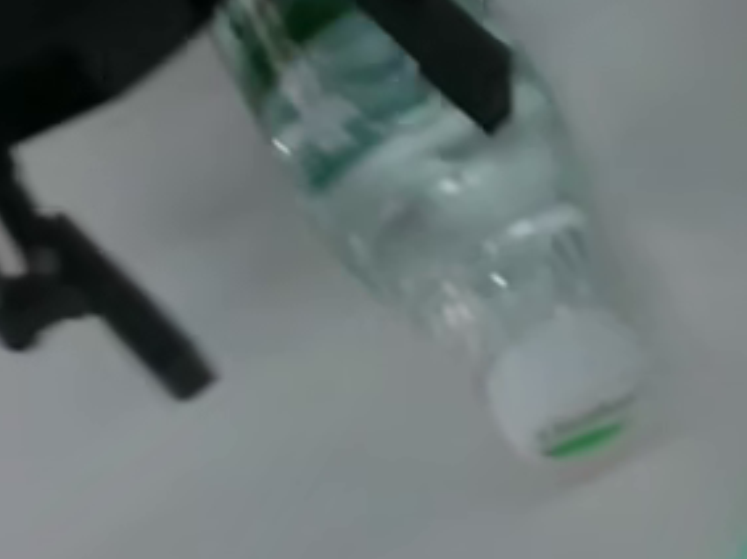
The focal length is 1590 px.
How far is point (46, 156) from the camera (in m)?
0.397
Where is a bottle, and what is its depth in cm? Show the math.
Pixel: (457, 220)
Edge pixels: (338, 251), (560, 124)
Apparent size = √((560 - 338)² + (251 - 124)²) = 256 px
True size ≈ 5.3 cm
Depth = focal length · true size / apparent size = 1590 · 5.3 / 256 = 32.9 cm
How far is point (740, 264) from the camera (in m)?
0.357
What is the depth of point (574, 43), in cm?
38.9
